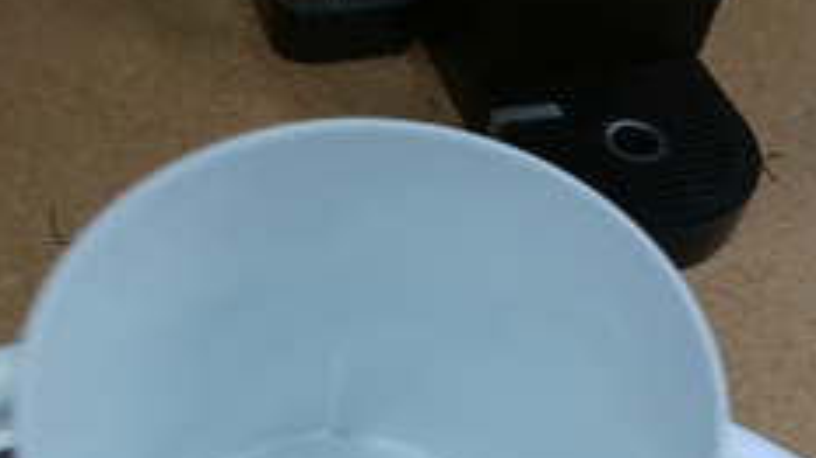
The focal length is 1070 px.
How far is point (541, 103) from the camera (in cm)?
50.1
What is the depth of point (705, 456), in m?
0.11
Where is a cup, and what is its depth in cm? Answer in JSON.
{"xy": [369, 410], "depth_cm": 17.8}
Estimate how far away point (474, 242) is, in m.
0.14
